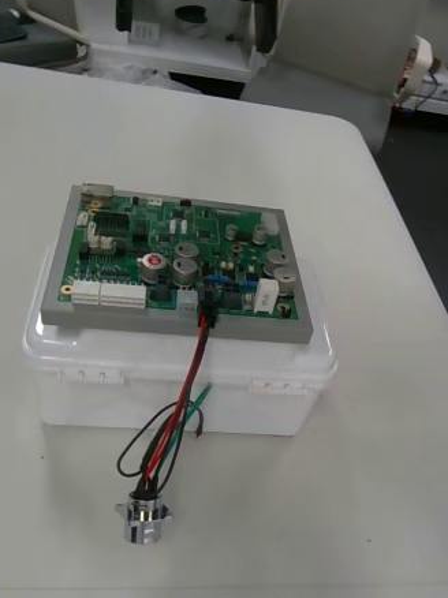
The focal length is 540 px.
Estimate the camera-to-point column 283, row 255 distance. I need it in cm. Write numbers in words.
forty-three centimetres

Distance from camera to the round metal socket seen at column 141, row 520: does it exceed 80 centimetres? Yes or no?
no

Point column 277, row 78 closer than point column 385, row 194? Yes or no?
no

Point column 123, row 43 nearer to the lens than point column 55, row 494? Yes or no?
no

